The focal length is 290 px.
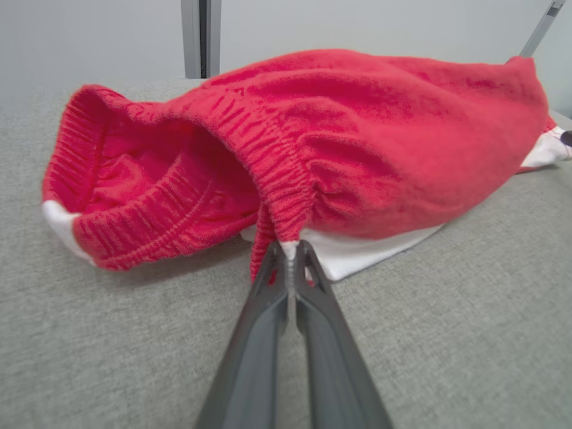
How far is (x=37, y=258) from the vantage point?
0.11m

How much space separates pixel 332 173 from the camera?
0.10m

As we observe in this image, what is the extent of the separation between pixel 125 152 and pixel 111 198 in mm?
23

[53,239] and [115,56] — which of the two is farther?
[115,56]

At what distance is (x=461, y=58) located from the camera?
2.734 feet

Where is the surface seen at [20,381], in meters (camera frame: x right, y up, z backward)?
(-0.075, -0.047, -0.080)

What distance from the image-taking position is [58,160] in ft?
0.37

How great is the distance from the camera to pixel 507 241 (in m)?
0.16

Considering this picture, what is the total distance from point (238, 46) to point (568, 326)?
629 mm

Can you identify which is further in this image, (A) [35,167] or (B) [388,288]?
(A) [35,167]

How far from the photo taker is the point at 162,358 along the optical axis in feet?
0.29

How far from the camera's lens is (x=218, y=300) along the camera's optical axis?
0.349 feet

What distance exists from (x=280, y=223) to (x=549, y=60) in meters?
1.29

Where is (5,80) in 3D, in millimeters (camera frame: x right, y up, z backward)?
(-436, 208, -456)

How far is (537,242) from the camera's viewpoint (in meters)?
0.16

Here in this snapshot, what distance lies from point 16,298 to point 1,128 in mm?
131

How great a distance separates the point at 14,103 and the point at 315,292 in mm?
244

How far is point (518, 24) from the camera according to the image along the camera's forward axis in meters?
0.83

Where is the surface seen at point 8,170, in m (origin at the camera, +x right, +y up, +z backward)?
(-0.134, 0.021, -0.142)

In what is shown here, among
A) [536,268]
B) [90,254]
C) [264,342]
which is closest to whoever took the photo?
[264,342]

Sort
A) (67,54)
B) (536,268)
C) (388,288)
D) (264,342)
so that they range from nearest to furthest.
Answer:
(264,342)
(388,288)
(536,268)
(67,54)

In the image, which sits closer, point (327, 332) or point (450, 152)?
point (327, 332)

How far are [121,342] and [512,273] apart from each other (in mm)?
172
